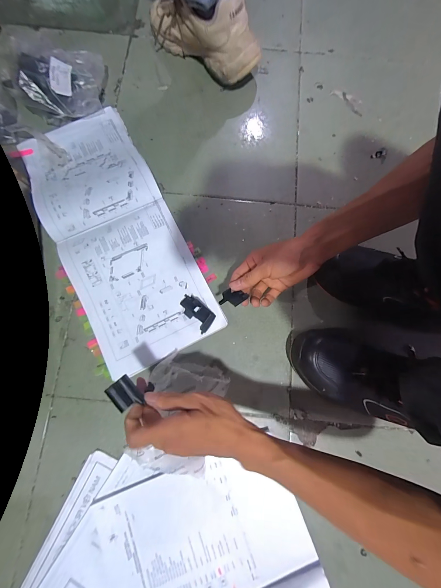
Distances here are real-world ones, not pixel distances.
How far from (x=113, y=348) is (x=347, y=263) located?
16.56 inches

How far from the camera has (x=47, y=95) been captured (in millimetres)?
464

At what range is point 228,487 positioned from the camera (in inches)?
15.08

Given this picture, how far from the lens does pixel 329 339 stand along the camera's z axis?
0.399 metres

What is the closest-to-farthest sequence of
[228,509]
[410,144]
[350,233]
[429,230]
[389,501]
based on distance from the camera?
1. [389,501]
2. [429,230]
3. [350,233]
4. [228,509]
5. [410,144]

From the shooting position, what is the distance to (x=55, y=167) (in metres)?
0.475

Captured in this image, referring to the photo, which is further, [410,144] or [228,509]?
[410,144]

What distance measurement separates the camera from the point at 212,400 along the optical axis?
296 mm

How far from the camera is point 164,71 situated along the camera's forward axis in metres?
0.546

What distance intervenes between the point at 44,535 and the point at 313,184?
0.745 m

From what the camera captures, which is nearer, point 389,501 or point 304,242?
point 389,501

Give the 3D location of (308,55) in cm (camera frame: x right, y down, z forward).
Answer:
(20.4, -55.1, 58.3)

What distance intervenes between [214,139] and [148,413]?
525 mm

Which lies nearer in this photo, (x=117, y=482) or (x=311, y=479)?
(x=311, y=479)

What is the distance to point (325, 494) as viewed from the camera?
24.1cm

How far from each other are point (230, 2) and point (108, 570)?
0.901 meters

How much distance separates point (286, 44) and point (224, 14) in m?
0.224

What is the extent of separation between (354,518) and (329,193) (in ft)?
1.668

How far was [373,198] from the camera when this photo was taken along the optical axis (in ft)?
1.048

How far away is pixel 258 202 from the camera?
20.01 inches

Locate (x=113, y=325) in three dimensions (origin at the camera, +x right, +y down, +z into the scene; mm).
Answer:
(-180, 54, 425)

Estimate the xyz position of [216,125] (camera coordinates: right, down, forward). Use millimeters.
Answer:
(-9, -359, 536)

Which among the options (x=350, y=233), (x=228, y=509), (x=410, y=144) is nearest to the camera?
(x=350, y=233)
